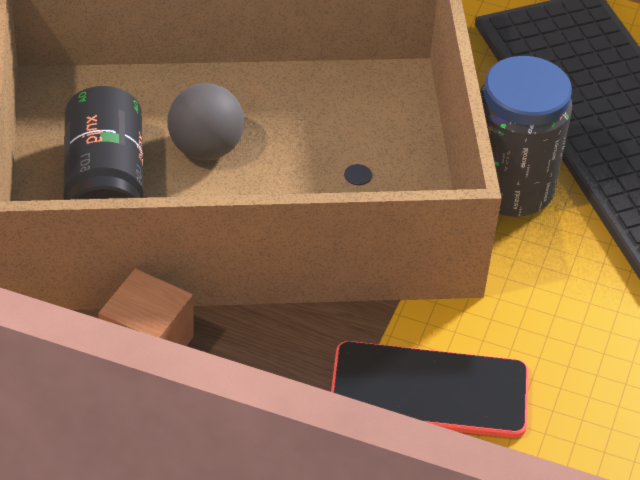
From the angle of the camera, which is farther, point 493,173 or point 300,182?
point 300,182

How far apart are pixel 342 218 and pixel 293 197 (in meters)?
0.043

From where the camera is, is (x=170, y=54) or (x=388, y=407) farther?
(x=170, y=54)

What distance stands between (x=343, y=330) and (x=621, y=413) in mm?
231

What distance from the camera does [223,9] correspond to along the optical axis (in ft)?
5.398

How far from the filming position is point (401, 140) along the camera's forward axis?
163.6cm

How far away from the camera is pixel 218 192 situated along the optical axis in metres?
1.582

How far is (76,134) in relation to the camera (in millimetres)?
1539

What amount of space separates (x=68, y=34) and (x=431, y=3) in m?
0.328

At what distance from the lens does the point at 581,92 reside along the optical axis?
1671mm

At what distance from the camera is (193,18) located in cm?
165.0

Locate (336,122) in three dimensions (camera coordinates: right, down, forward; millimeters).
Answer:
(15, -105, 1647)

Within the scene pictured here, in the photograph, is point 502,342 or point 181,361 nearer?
point 181,361

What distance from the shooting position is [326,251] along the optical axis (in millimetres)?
1462

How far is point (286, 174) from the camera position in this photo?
1.600 metres

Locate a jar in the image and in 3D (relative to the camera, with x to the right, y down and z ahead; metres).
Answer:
[103, 145], at (-0.179, -0.078, 1.521)

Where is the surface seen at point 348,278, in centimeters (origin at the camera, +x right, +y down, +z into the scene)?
(2.3, 3.1, 148.8)

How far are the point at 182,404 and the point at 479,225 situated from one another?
0.670 meters
